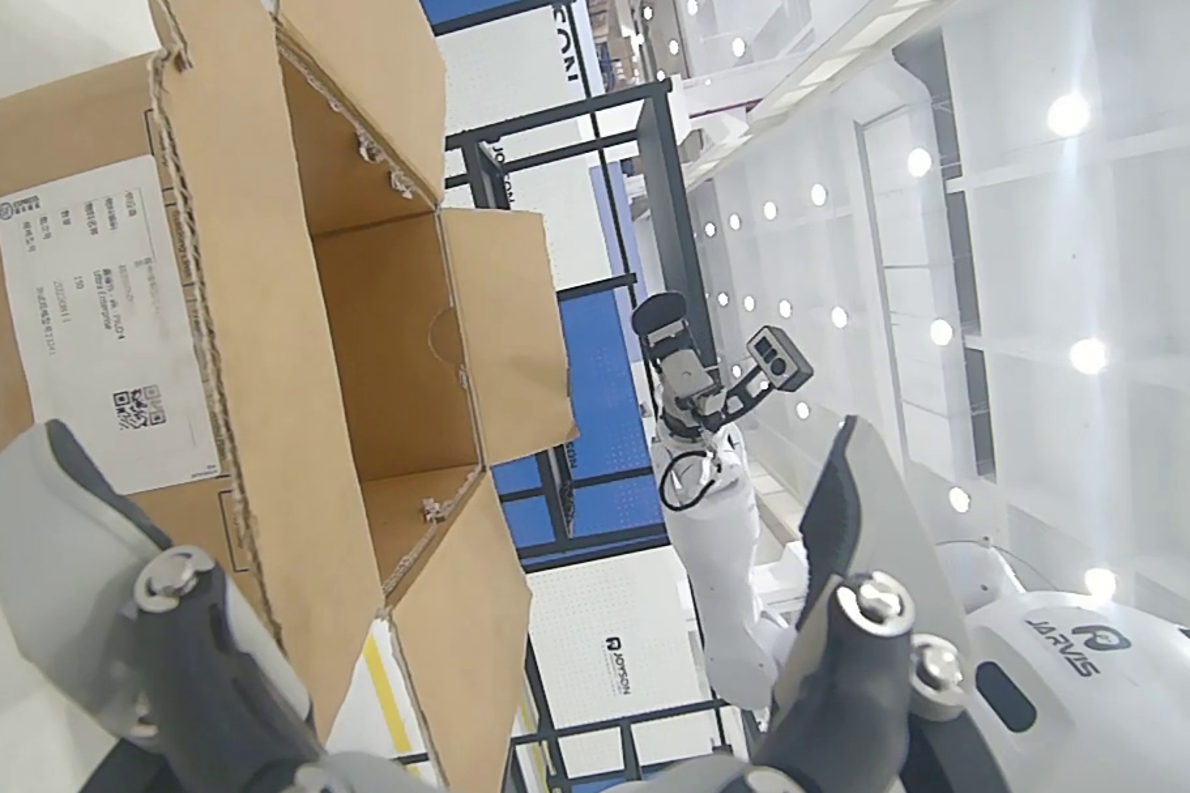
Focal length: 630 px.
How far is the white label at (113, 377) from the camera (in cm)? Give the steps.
Real size ≈ 12.7 cm
Edges: (69, 177), (139, 491)
Size in pixels = √((139 - 69)² + (491 - 177)²) = 322 px
Distance from the camera = focal length · real size / size in pixels = 630 · 12.7 / 322 = 24.8 cm
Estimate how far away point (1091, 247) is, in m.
3.906
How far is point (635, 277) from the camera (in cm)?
319.3
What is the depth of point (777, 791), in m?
0.060
